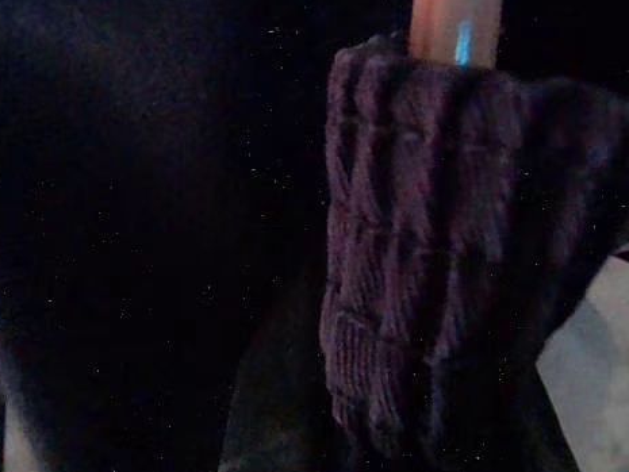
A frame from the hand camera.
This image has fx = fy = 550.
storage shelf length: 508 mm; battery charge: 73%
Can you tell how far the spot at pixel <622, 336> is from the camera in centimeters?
62cm

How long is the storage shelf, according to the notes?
508 mm

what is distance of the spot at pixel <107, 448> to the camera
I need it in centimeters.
8cm

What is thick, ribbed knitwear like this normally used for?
It is normally worn to keep warm.

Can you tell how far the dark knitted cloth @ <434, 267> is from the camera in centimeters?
6cm

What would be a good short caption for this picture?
Purplish knitwear in dim light

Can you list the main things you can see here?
Dark knitted fabric, a shiny pinkish-orange rod-like object, dark surroundings, pale patches

